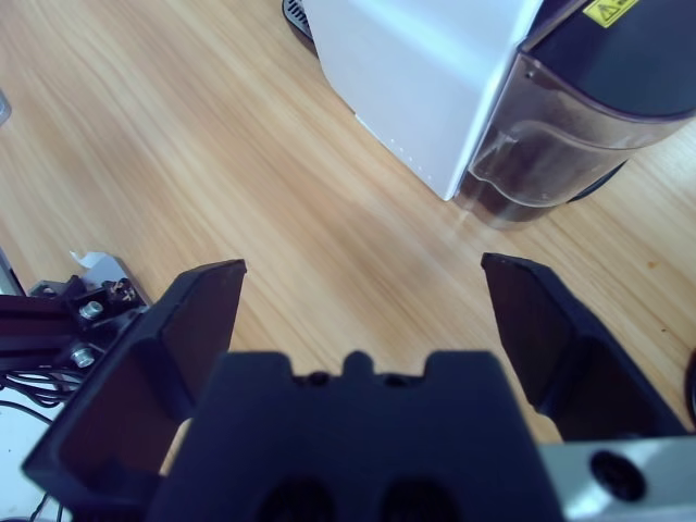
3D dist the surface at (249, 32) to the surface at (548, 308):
41.2 cm.
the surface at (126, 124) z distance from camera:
34.9 cm.
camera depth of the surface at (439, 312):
28.2 cm.
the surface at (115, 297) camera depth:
28.2 cm.
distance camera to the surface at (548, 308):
8.9 cm.
